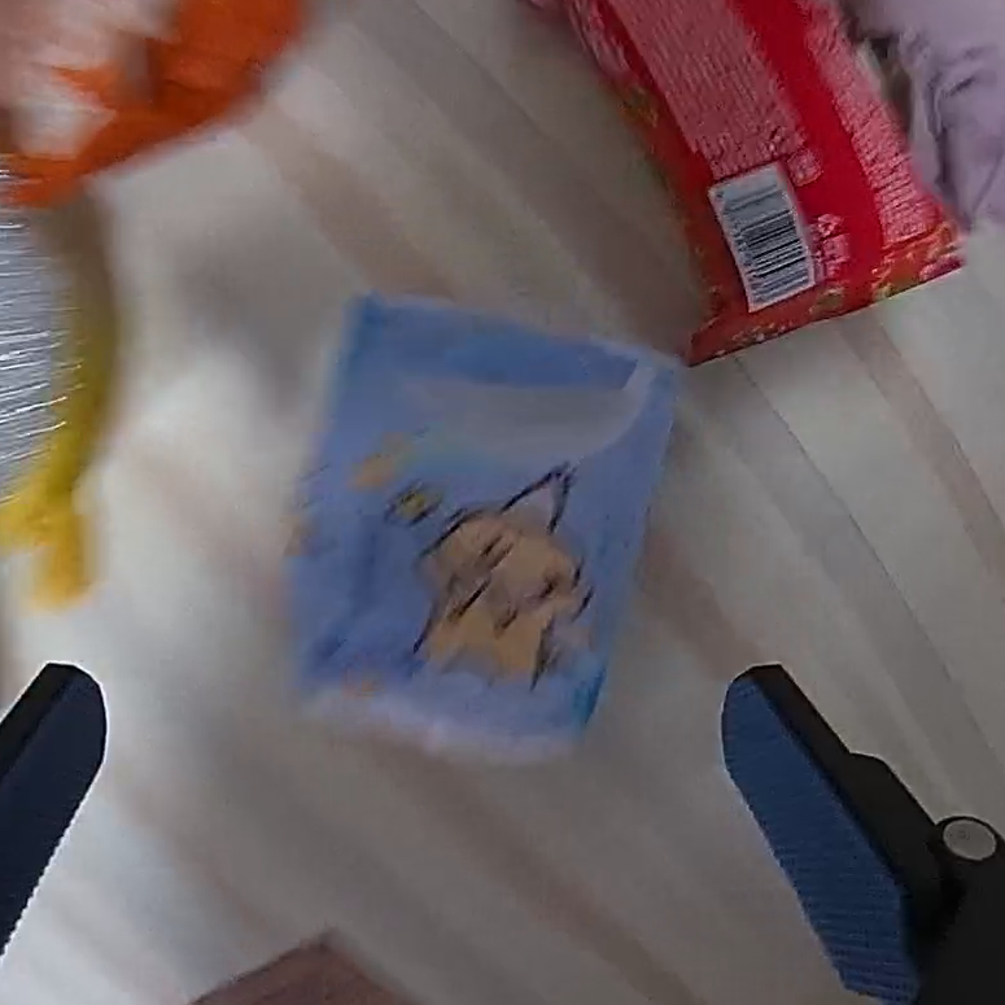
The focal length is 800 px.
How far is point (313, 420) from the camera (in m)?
0.193
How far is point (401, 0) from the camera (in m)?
0.179
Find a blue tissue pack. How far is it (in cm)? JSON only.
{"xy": [485, 470], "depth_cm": 19.0}
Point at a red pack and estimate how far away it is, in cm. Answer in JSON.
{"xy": [752, 101], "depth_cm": 15.1}
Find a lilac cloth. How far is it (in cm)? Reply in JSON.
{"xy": [969, 48], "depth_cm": 15.3}
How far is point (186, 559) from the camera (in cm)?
20.0
